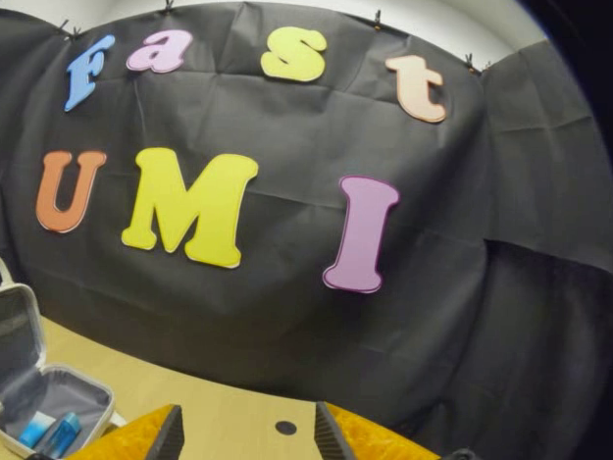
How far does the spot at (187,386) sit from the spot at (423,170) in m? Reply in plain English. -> Somewhere around 0.909 meters.
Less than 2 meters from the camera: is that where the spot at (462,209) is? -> Yes
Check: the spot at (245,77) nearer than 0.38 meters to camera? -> No
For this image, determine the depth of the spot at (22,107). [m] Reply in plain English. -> The depth is 0.741 meters.
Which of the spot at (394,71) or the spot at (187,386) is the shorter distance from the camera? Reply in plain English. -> Looks like the spot at (187,386).
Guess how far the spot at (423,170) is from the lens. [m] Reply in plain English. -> 0.802 meters or so.
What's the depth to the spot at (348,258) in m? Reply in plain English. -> That's 0.753 meters.
